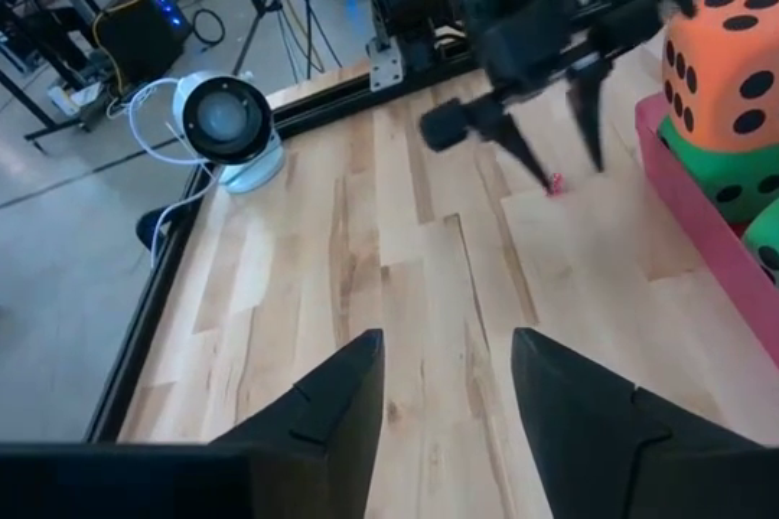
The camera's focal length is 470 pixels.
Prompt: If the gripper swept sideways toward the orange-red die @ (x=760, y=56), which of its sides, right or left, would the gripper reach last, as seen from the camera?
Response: right

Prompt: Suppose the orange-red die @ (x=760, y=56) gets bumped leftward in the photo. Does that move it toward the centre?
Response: yes

